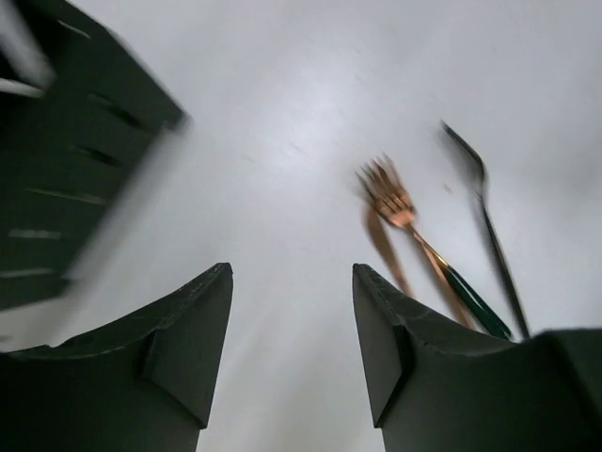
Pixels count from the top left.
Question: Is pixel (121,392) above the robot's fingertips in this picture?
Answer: No.

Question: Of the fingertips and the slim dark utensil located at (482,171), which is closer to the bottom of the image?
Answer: The fingertips.

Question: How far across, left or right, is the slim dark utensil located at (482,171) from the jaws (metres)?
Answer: 0.161 metres right.

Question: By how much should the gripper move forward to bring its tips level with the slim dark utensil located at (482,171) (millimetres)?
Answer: 157 millimetres.

